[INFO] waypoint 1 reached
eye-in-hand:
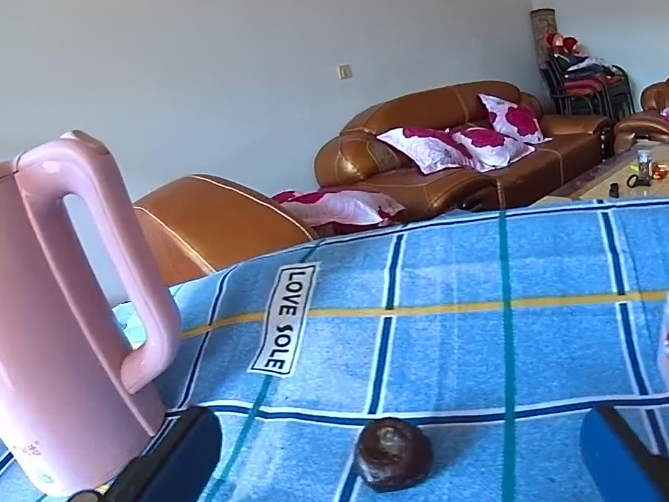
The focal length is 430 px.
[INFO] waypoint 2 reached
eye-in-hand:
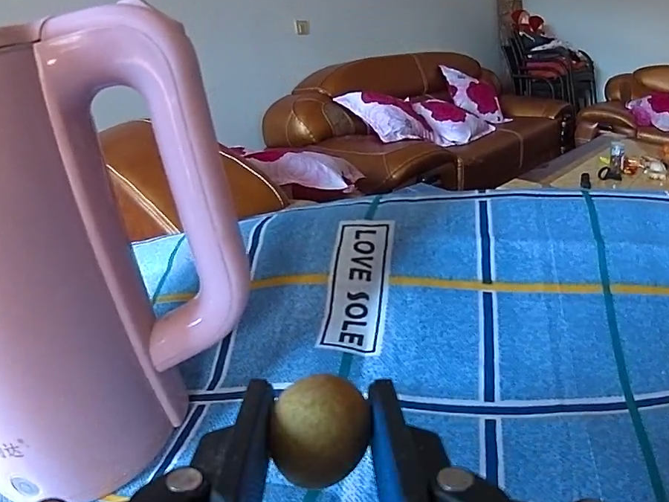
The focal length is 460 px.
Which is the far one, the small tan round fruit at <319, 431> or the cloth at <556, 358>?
the cloth
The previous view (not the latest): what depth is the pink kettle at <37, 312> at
about 19.1 centimeters
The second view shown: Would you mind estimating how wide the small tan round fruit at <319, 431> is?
about 2.7 centimeters
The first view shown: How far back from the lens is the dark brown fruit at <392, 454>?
about 19.2 centimeters
